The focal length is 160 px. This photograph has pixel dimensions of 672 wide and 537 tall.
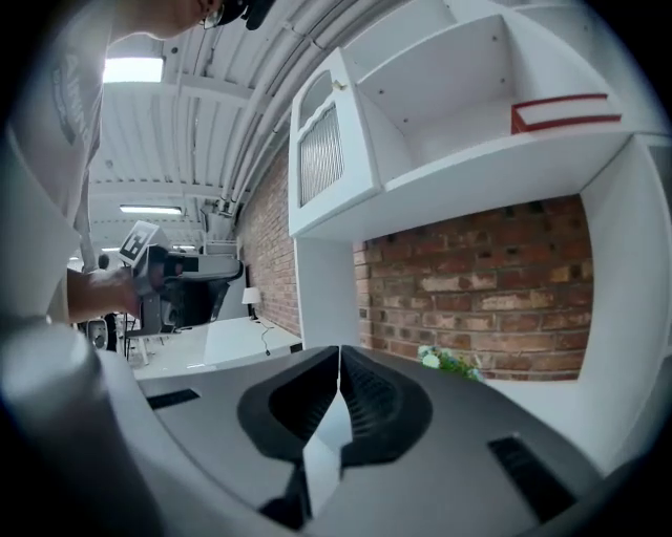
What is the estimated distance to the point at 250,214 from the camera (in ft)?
6.98

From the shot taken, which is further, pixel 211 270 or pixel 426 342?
pixel 426 342

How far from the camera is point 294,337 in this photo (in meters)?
1.06

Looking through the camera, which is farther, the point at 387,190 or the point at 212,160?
the point at 212,160

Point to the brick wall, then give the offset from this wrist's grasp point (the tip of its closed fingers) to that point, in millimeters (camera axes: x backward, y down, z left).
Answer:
(473, 273), offset (-257, -42, -383)

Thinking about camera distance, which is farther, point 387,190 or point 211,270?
point 387,190

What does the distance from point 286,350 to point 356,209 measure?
3.114 ft

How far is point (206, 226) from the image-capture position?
293.7 cm

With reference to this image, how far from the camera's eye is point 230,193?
6.624 ft

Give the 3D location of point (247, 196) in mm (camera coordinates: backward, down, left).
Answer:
(-2364, -1244, 1546)

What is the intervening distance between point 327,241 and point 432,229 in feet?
1.12

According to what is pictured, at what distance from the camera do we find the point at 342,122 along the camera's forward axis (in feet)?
0.89

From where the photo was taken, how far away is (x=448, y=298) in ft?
1.36

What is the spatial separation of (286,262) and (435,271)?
3.410 feet

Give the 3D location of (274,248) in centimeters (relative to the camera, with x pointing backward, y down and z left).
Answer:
(-138.5, -19.3, 57.6)

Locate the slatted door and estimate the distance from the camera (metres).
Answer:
(320,151), 0.346 metres

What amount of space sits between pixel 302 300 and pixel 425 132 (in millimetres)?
638

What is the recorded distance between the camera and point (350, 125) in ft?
0.84

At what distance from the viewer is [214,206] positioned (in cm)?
261.3
